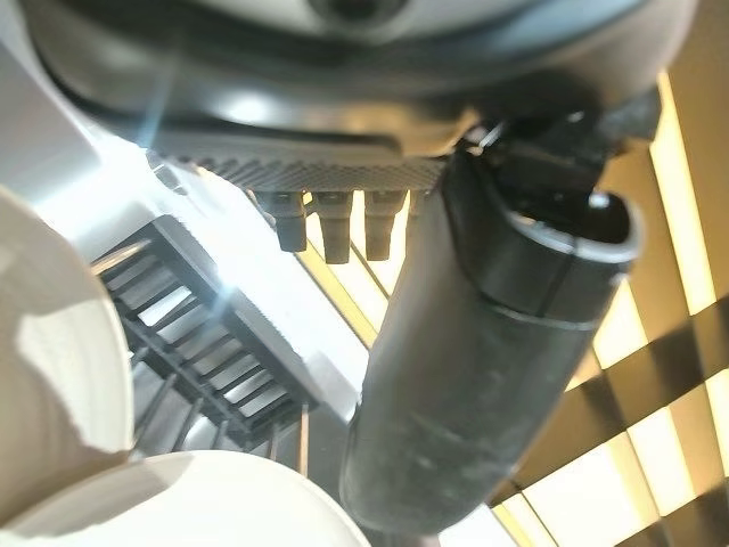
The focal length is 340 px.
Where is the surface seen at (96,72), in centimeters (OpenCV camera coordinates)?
(-3.6, -2.7, 4.3)

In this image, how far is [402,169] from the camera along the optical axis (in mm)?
77

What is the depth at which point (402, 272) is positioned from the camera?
6.7cm

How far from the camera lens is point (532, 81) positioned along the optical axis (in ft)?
0.158

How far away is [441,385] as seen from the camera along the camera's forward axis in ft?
0.213

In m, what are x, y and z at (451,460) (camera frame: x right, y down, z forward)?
(0.015, 0.037, 0.074)

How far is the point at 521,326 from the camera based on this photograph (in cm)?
5.2

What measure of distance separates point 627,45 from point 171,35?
5.4 cm

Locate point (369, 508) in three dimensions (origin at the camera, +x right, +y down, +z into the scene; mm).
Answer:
(-3, 62, 97)

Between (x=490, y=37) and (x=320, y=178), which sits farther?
(x=320, y=178)

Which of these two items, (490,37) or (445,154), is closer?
(490,37)

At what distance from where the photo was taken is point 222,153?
62 mm

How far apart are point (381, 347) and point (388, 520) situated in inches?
2.14

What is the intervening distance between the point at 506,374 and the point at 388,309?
28 mm

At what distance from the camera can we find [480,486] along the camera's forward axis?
3.05 inches

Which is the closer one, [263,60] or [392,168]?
[263,60]

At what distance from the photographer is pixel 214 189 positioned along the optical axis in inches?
11.67

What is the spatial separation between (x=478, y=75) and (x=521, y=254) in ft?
0.083

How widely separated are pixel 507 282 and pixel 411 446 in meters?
0.046

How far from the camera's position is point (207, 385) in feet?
0.988

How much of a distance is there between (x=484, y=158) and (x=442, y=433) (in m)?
0.053
